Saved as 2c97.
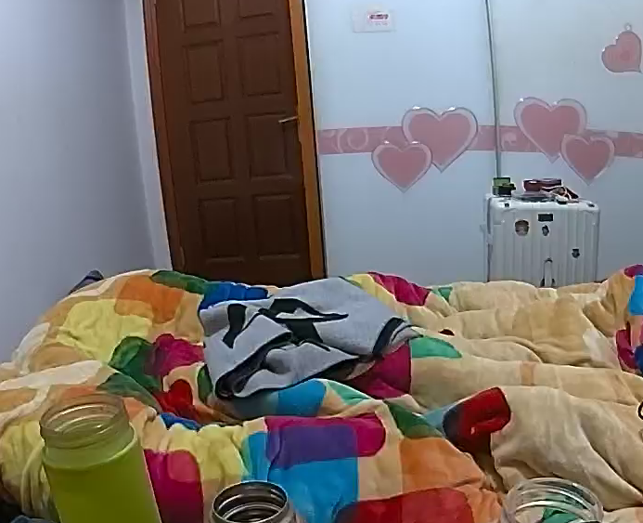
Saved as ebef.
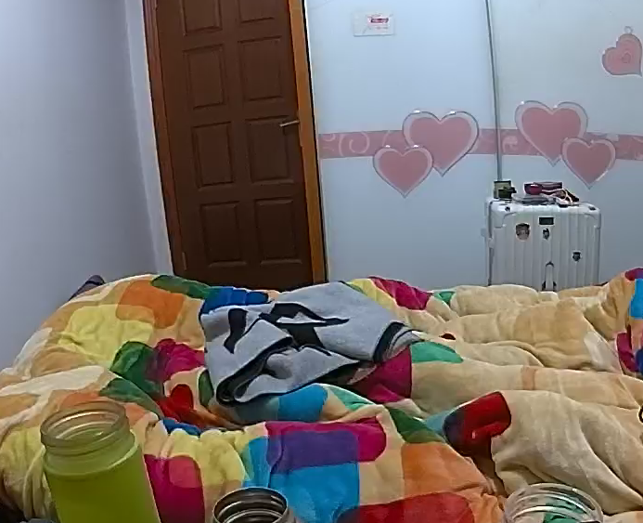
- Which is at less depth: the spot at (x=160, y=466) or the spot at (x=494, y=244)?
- the spot at (x=160, y=466)
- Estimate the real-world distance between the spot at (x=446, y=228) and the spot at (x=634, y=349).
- about 1.38 m
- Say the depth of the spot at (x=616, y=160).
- about 2.03 m
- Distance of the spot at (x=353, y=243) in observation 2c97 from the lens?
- about 2.32 m
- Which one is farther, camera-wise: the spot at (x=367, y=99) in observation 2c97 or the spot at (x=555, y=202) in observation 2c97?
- the spot at (x=367, y=99) in observation 2c97
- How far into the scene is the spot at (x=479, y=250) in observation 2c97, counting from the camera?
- about 2.22 m
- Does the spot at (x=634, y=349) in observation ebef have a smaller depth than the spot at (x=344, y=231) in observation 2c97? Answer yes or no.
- yes
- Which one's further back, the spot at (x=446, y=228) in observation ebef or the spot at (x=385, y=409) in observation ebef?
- the spot at (x=446, y=228) in observation ebef
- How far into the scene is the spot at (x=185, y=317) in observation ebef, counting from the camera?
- about 1.19 m
